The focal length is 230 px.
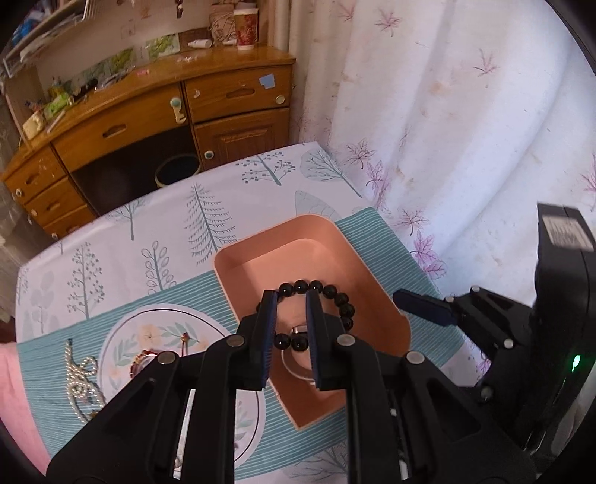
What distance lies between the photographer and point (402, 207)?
0.45 meters

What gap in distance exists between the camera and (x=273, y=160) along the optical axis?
0.36m

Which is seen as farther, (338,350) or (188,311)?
(188,311)

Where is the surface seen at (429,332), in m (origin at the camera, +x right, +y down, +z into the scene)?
(0.163, 0.118, 0.215)

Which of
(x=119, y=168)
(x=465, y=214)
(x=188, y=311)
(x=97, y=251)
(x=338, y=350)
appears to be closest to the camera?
(x=338, y=350)

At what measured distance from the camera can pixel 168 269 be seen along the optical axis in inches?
9.59

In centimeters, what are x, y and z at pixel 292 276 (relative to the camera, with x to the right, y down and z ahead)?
(0.1, 4.8, 24.9)

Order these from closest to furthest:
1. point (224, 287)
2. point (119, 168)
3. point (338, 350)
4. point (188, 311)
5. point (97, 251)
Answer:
point (338, 350) → point (224, 287) → point (188, 311) → point (97, 251) → point (119, 168)

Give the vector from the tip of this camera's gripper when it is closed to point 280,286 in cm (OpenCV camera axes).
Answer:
(-1.1, 2.0, 10.0)

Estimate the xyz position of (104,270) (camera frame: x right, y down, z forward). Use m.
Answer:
(-0.255, 0.050, 0.231)

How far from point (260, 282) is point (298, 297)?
0.04 meters

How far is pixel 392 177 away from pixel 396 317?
326 mm

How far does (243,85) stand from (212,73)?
0.11 meters

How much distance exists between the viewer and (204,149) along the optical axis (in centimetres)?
71.5

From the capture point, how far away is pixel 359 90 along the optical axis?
15.95 inches

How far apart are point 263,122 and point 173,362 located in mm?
789

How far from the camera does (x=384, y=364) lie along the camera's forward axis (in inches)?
2.63

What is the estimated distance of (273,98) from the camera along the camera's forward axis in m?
0.66

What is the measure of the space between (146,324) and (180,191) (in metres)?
0.20

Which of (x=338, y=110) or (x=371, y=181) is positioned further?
(x=371, y=181)

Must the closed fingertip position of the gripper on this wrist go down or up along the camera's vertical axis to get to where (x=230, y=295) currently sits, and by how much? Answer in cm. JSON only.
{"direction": "down", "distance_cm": 2.2}

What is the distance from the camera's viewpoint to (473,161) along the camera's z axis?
10.11 inches

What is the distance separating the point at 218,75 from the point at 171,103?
162 millimetres

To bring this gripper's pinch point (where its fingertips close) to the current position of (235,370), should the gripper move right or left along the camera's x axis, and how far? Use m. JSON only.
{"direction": "left", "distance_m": 0.019}

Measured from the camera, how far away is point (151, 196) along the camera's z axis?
0.30m

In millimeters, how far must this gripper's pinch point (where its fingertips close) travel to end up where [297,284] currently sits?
103

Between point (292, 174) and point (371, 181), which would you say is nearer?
point (292, 174)
